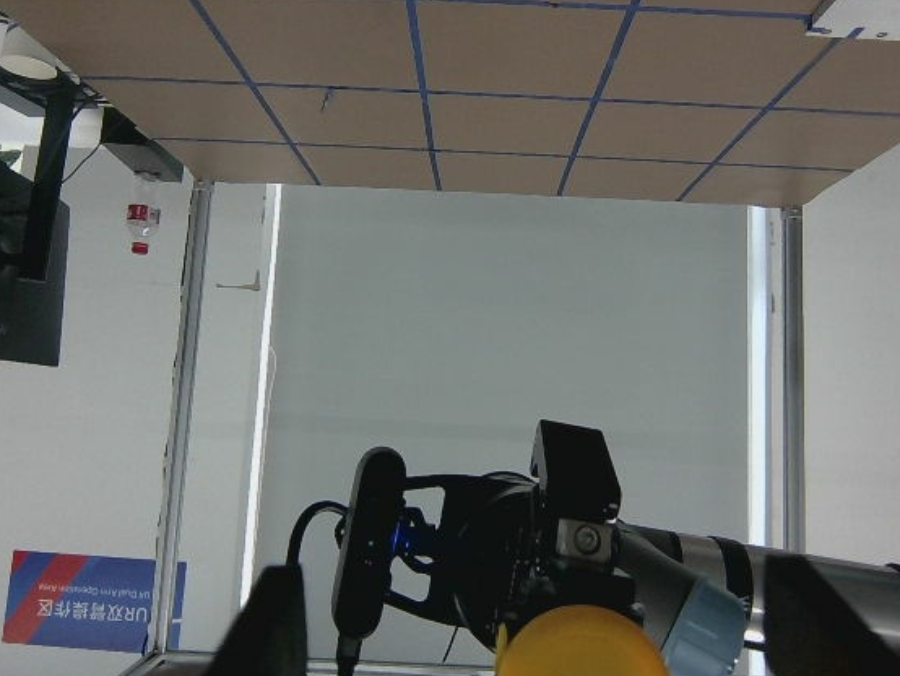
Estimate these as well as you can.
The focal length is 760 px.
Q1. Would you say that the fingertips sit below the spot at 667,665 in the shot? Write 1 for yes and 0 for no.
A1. 0.

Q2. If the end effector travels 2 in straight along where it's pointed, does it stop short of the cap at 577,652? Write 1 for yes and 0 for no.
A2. 1

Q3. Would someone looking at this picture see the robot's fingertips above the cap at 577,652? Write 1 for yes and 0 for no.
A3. 1.

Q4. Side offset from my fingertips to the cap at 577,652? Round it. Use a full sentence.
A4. The lateral move that lines the hand up with the cap at 577,652 is 2 cm to the right.

